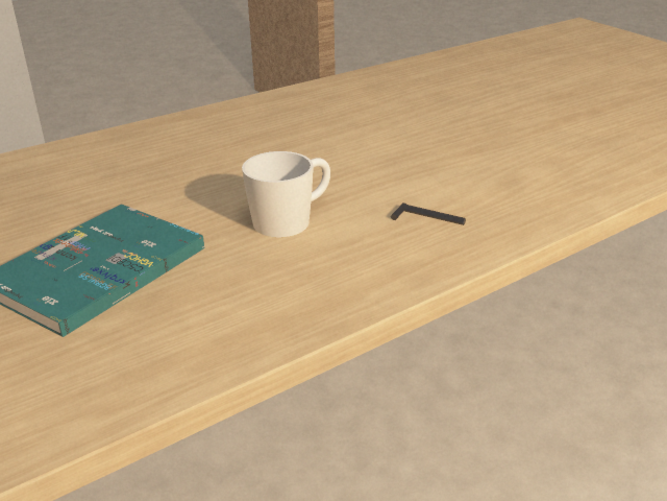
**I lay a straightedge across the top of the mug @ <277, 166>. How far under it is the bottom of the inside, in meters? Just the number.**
0.066

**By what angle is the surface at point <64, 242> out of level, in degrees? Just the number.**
0

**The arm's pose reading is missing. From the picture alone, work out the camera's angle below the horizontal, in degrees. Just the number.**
32

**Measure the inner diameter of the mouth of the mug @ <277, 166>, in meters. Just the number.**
0.073

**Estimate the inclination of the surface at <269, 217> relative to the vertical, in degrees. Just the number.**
7

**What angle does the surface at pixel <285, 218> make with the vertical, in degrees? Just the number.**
7

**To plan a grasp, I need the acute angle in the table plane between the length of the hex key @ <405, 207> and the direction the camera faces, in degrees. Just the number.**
61

